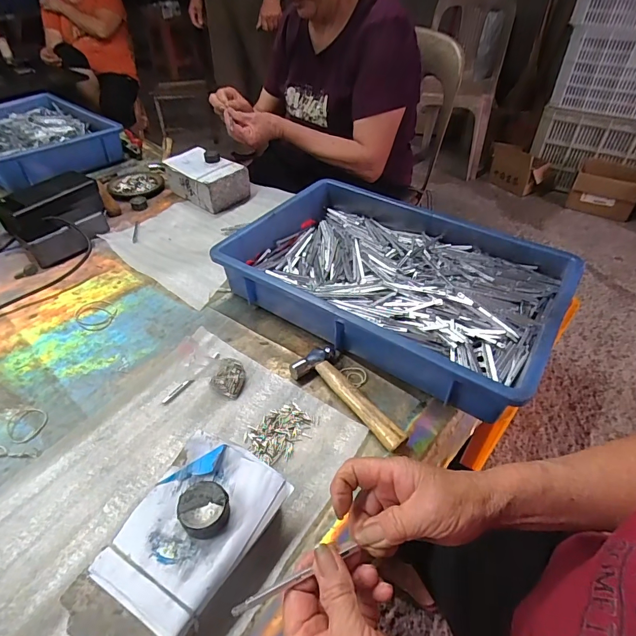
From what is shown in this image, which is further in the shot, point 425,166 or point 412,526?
point 425,166

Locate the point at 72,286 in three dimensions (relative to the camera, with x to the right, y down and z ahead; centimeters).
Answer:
(-37.1, -4.7, 59.9)

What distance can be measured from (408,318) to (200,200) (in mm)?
479

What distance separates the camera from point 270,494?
0.341 meters

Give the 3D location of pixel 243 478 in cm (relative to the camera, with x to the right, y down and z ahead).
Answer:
(-6.6, 14.2, 35.1)

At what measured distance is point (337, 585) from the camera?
0.253 meters

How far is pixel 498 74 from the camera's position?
5.418 ft

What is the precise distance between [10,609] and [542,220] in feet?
5.908

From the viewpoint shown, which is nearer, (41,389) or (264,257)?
(41,389)

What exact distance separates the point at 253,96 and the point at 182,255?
5.000 feet

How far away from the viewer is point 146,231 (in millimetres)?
707

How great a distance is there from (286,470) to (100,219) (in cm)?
53.3

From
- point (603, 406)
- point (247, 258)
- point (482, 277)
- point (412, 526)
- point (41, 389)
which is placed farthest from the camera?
point (603, 406)

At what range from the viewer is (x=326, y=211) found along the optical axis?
0.698 meters

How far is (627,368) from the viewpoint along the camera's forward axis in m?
1.091

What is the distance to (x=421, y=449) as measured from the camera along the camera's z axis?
0.436 m

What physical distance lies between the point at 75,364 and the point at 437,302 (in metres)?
0.459

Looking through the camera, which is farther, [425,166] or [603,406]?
[425,166]

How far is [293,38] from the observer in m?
0.823

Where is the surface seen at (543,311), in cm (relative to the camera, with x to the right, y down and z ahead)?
(28.3, -0.8, 49.7)

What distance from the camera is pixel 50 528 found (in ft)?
1.123

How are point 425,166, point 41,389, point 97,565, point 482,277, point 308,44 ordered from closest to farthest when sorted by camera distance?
point 97,565 → point 41,389 → point 482,277 → point 308,44 → point 425,166

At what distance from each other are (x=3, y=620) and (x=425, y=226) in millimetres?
636
